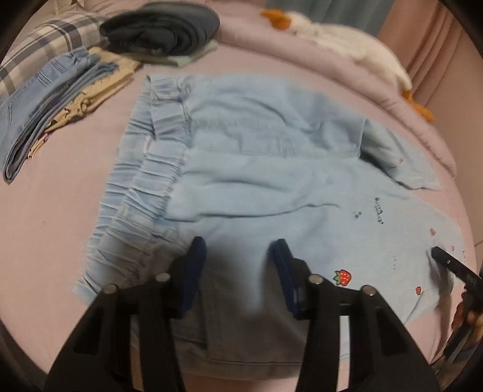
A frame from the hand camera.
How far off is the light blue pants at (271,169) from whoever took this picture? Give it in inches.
~5.7 inches.

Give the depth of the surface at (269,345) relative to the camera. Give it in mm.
~81 millimeters.

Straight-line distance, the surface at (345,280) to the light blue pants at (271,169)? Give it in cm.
~10.4 centimeters.

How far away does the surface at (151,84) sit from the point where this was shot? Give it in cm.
~14.9 centimeters.

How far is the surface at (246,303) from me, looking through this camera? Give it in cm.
~9.3 centimeters.

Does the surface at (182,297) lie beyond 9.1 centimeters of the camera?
No.

